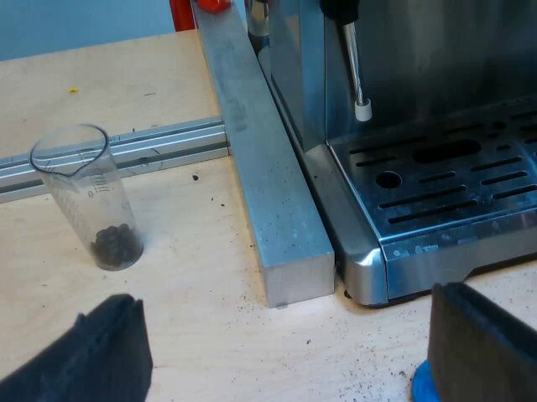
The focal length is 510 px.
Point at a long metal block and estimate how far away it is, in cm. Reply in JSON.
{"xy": [268, 193], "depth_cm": 39.2}
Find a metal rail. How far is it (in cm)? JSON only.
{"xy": [159, 144], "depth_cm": 47.8}
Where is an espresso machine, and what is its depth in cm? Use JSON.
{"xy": [419, 117], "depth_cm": 43.1}
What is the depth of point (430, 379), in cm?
31.7
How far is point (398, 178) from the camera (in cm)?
38.6
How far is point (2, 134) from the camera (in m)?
0.552
